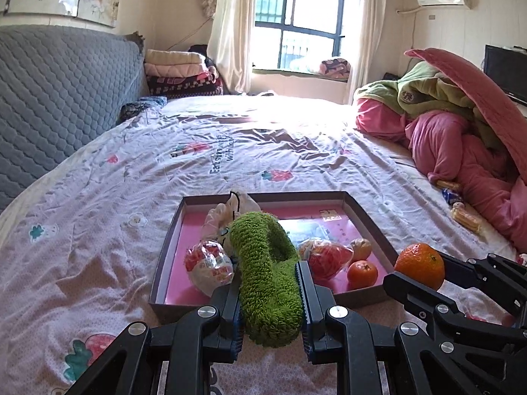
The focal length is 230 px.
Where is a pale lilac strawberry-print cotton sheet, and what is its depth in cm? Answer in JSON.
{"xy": [87, 237], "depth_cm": 28.6}
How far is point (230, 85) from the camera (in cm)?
229.1
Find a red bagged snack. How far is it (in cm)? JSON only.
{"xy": [326, 257], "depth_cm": 24.7}
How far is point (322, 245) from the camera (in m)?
0.257
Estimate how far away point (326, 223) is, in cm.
38.6
